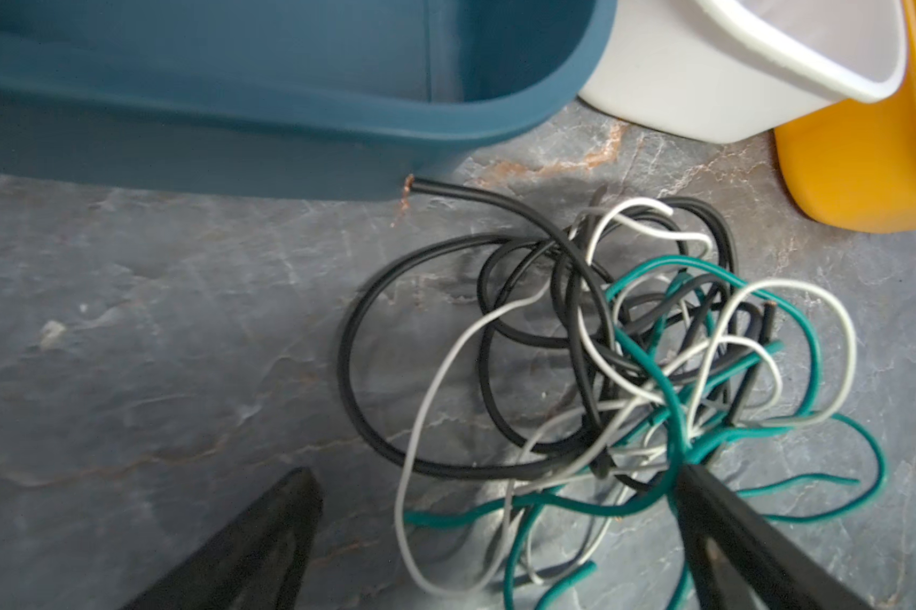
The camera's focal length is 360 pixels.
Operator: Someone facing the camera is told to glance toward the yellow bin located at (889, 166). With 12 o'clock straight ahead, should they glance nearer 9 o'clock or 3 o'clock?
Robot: 9 o'clock
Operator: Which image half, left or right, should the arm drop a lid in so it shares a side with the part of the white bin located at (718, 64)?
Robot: right
